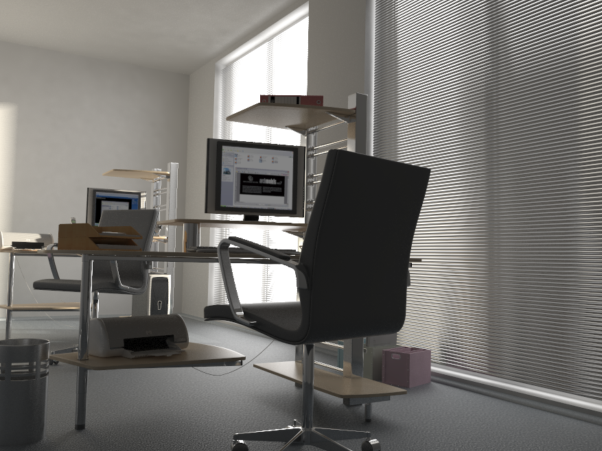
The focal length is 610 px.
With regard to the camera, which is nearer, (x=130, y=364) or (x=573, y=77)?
(x=130, y=364)

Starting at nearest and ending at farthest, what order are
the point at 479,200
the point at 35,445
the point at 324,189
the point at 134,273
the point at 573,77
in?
the point at 324,189, the point at 35,445, the point at 573,77, the point at 479,200, the point at 134,273

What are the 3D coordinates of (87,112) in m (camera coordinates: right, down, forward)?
(-2.44, -1.29, 6.92)

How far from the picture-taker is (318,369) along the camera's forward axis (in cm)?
320

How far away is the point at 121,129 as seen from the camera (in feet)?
23.3

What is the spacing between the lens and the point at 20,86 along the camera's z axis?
6.56 m

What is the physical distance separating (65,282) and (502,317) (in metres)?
2.63

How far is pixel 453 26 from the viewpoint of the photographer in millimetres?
3813

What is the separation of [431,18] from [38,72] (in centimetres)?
461

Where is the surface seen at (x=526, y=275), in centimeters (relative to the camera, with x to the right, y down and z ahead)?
(120, 26, 326)

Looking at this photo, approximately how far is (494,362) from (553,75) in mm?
1584

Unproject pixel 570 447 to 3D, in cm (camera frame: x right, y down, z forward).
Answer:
(106, 88, 242)

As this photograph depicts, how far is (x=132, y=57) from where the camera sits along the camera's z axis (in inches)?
274

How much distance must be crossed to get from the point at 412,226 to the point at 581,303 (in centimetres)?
134

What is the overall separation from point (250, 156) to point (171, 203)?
2.55 m

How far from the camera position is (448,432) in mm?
2589

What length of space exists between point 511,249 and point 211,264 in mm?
4062

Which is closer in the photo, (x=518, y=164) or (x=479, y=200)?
(x=518, y=164)

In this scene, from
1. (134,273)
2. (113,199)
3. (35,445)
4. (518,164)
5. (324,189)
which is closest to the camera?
(324,189)

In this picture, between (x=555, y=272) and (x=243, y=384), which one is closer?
(x=555, y=272)

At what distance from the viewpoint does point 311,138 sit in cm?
349

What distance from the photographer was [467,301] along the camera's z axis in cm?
362

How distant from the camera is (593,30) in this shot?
301cm
